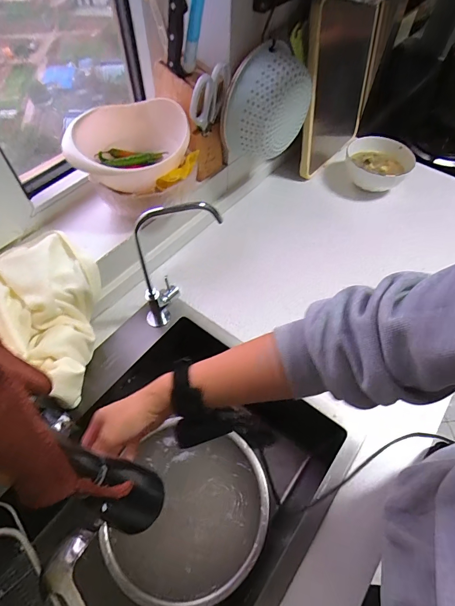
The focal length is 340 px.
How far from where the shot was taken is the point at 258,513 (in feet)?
1.835

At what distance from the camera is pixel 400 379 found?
0.285 m

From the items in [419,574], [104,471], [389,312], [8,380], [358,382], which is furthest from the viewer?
[419,574]

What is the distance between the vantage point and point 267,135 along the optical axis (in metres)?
0.650

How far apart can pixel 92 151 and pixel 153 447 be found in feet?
1.948

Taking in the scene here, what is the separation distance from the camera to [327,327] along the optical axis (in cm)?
31.5

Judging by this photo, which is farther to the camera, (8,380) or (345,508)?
(345,508)

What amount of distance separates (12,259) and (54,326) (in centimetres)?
12.2

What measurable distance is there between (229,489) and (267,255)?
24.91 inches

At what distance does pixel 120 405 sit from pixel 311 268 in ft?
2.521

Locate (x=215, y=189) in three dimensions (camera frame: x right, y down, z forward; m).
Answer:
(-0.030, -0.269, 0.804)

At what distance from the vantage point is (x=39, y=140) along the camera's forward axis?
85.3 cm

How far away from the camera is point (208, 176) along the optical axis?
77.0cm

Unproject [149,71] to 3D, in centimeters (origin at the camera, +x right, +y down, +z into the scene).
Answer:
(-15.0, -44.8, 65.4)

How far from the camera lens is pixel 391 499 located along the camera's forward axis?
1.349ft

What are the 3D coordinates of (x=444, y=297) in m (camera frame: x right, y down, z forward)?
(0.160, -0.004, 0.250)

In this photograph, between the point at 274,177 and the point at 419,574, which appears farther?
the point at 274,177

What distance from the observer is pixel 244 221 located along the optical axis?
3.001ft

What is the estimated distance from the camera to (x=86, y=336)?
56.5 cm

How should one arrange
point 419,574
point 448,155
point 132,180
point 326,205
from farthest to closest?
point 448,155 → point 326,205 → point 132,180 → point 419,574

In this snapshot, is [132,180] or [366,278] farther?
[366,278]

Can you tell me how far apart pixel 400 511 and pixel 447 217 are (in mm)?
846

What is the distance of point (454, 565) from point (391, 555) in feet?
0.422
